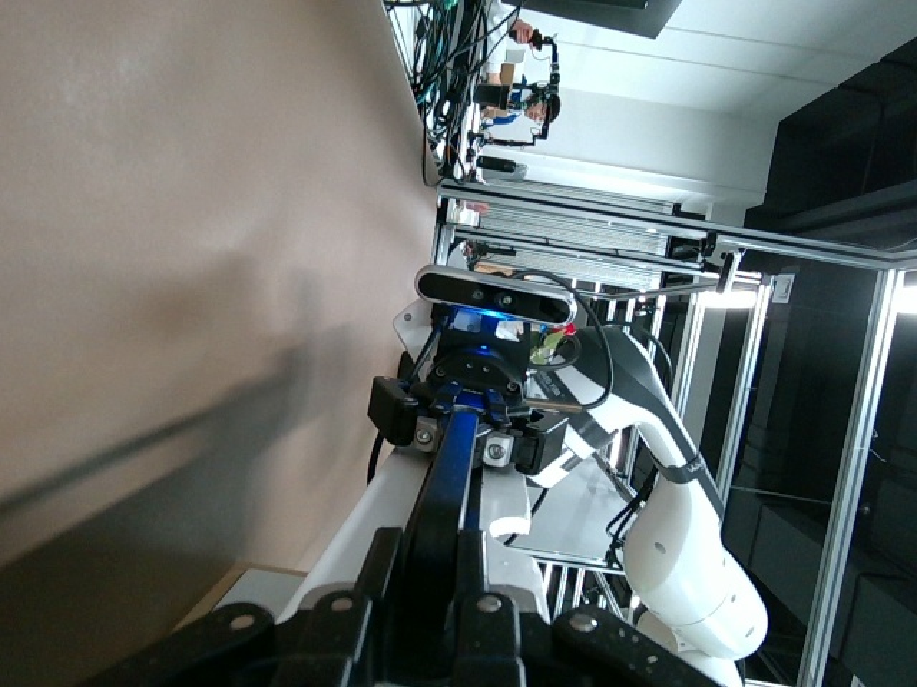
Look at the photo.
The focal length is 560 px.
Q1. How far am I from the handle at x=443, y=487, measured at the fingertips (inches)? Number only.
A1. 0.9

